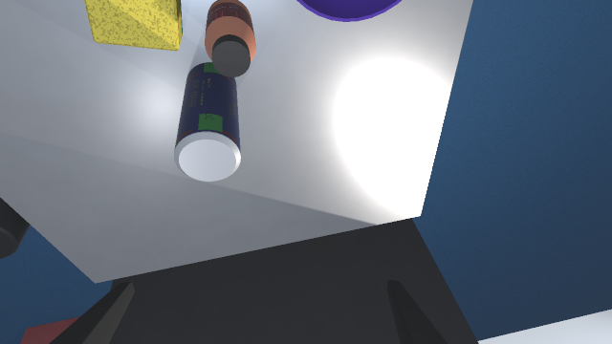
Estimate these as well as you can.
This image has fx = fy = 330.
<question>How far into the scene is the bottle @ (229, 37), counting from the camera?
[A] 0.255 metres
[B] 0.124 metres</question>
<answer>A</answer>
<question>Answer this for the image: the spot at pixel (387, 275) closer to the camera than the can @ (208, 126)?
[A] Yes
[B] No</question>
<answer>B</answer>
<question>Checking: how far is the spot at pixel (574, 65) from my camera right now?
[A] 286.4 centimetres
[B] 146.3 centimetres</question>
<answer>B</answer>
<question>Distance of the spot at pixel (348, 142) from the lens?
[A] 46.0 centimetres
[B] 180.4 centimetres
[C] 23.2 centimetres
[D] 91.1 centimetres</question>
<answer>A</answer>
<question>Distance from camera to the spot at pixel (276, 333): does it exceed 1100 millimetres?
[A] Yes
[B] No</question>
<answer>B</answer>
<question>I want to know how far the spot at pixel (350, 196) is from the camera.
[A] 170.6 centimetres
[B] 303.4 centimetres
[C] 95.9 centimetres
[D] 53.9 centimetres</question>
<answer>D</answer>
